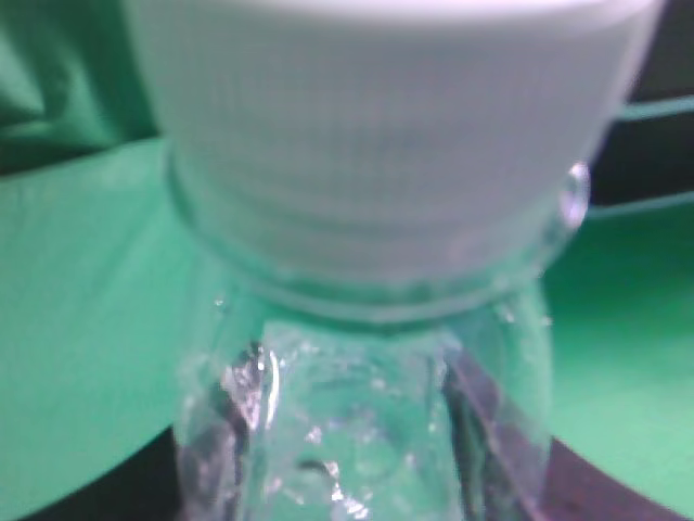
Q: Any idea how far the surface at <626, 267> is from the surface at <62, 382> in meters?
A: 0.420 meters
Q: Report the depth value at the surface at <648, 193>. (Unit: meters)
A: 0.455 meters
Q: Work out how far the surface at <671, 18> is from the camera's viewpoint. (Unit: meters)
A: 0.347 meters
Q: Work out how far the surface at <626, 267> is from the camera's viewpoint. (Unit: meters)
A: 0.416 meters
